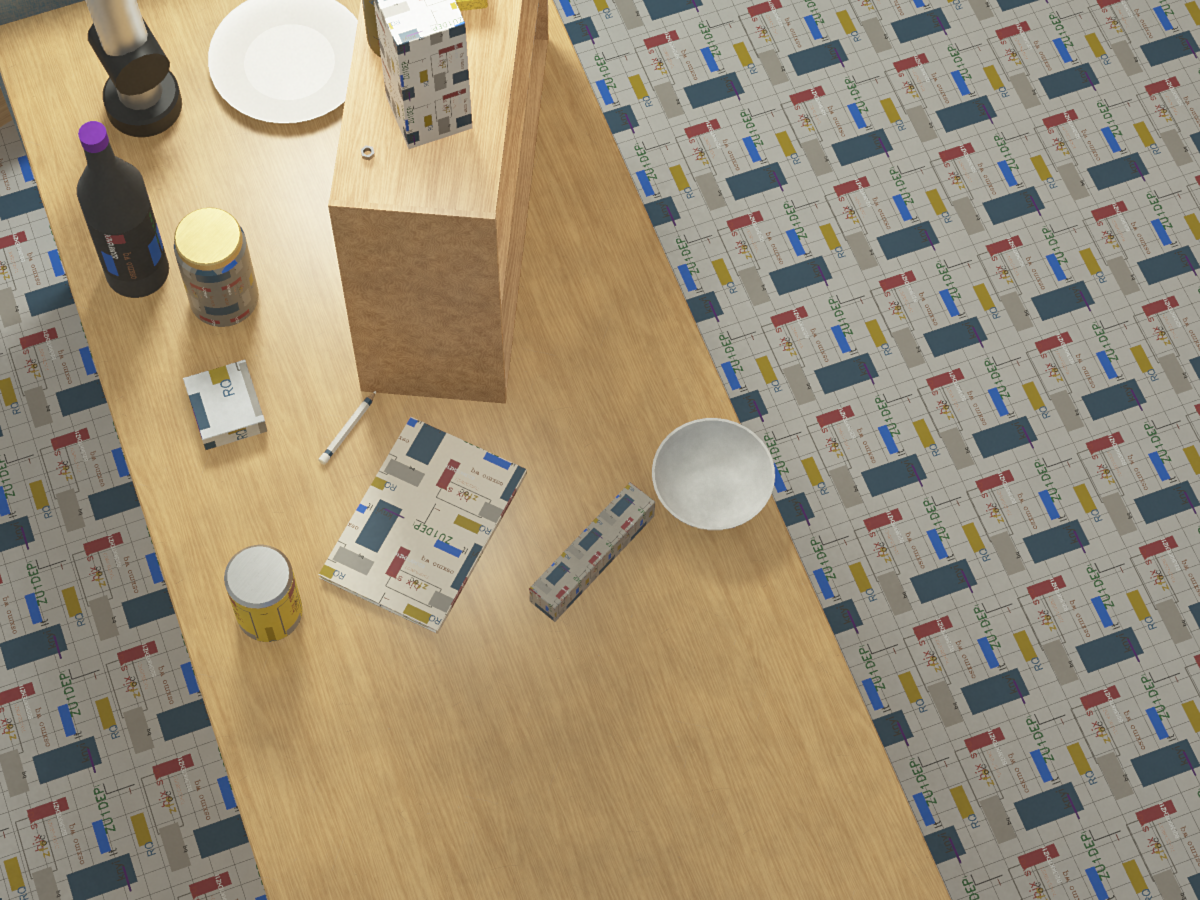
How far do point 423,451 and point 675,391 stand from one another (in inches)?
11.89

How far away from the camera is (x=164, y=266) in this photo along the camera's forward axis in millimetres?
2889

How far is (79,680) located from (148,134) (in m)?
0.854

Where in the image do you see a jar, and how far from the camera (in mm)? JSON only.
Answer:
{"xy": [216, 267], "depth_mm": 2759}

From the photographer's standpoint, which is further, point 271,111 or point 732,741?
point 271,111

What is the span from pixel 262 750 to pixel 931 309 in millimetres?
1450

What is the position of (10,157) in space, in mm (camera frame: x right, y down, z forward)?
(-912, -452, 3792)

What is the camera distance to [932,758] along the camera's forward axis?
11.132 feet

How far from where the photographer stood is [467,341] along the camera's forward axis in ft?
8.897

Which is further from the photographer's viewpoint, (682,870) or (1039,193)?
(1039,193)

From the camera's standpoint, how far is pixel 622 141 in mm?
3815

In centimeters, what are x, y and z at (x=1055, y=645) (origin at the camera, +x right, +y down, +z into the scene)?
(64.4, 27.6, 346.6)

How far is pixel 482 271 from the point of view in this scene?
2.565 m

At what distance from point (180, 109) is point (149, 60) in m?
0.134

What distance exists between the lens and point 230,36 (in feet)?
9.982

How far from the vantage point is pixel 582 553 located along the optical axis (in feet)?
8.922

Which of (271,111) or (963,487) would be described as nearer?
(271,111)

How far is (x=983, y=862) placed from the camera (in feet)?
10.928

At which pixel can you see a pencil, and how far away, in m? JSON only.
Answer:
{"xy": [346, 429], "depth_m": 2.818}
